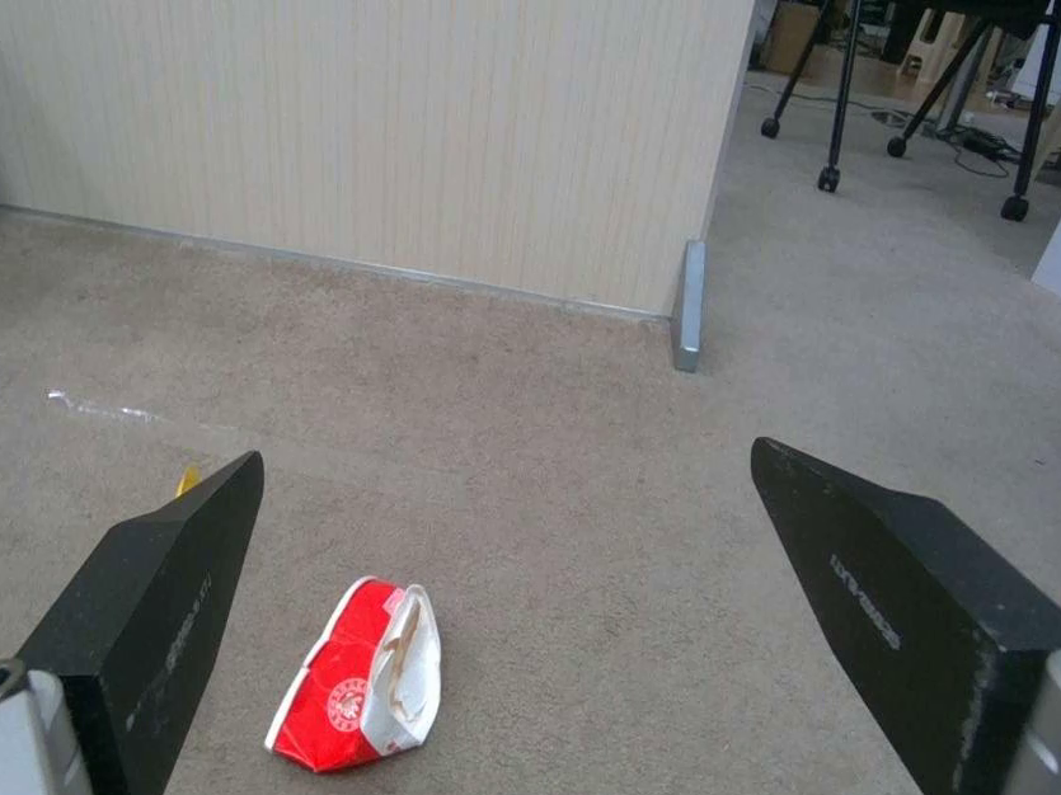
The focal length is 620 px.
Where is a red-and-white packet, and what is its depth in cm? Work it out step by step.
Position in the image: (361, 702)
Edge pixels: (310, 650), (435, 713)
Span in the image = √((435 - 310)² + (713 - 650)²) = 140 px
True span ≈ 11.0 cm
Distance = focal length × true span / span in the image = 620 × 11.0 / 140 = 48.7 cm
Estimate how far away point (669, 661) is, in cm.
57.4
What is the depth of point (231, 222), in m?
1.069
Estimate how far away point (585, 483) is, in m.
0.743
